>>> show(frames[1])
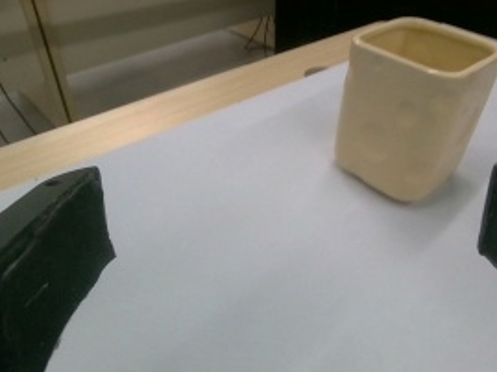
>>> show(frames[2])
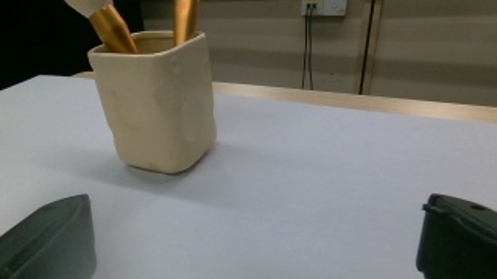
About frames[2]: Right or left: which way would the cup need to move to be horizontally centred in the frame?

right

